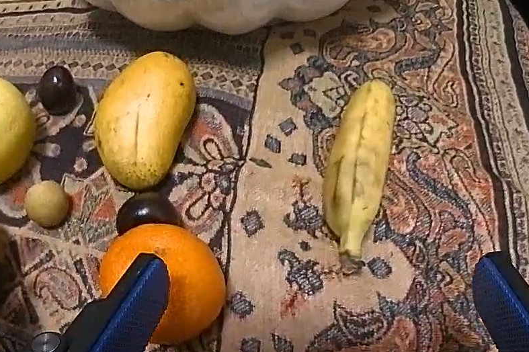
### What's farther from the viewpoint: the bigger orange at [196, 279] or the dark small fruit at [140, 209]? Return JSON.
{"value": "dark small fruit"}

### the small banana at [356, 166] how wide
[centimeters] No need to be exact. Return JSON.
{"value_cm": 3}

